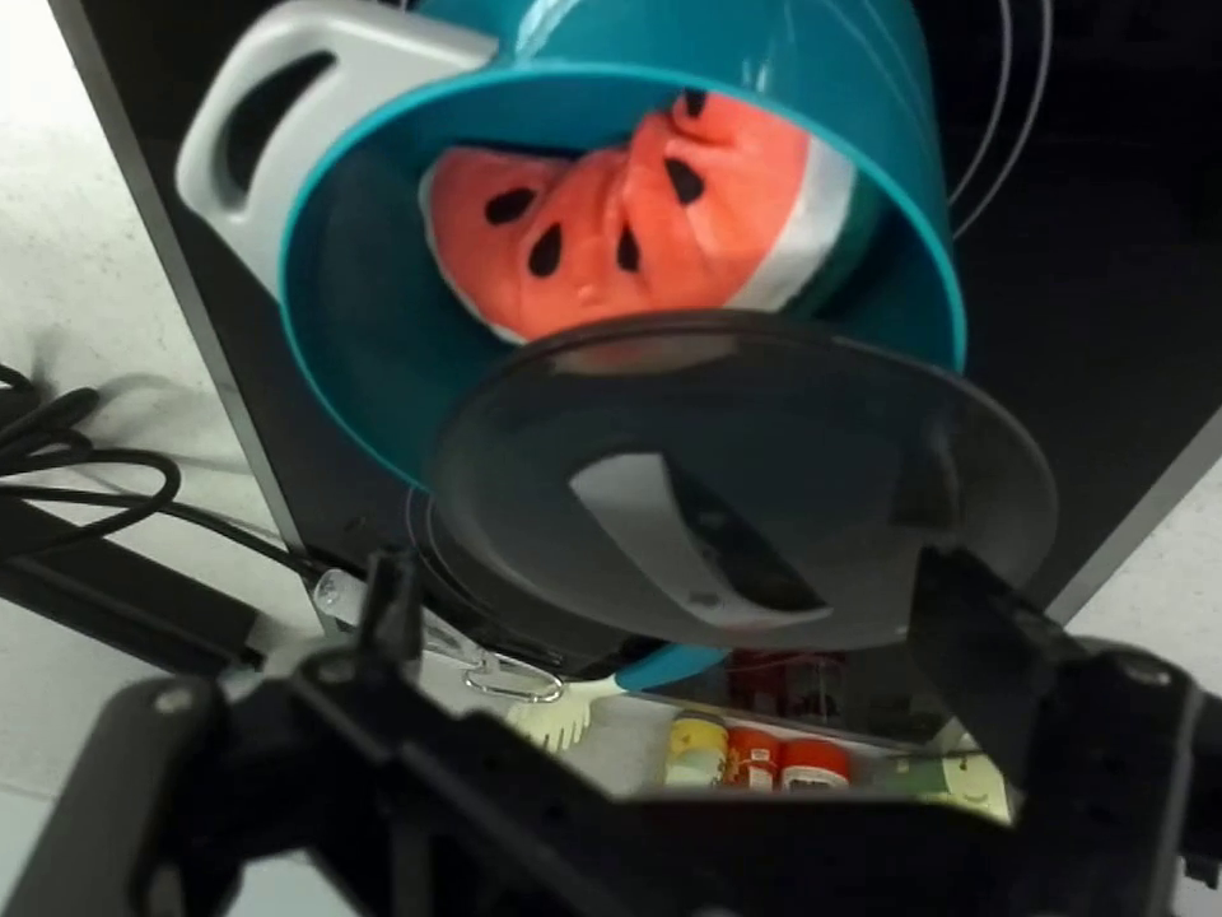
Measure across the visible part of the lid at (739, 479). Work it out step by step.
Real span ~ 10.1 cm
Edges: (425, 468), (1055, 492)
Apparent span = sqrt((1055 - 425)**2 + (492 - 468)**2) = 630 px
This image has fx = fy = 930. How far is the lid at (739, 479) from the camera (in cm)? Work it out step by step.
Depth = focal length * real span / apparent span = 930 * 10.1 / 630 = 14.9 cm
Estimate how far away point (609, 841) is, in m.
0.080
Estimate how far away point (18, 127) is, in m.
0.260
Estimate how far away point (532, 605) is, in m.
0.425
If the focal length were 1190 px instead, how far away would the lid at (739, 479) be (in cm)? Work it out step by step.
Depth = focal length * real span / apparent span = 1190 * 10.1 / 630 = 19.1 cm
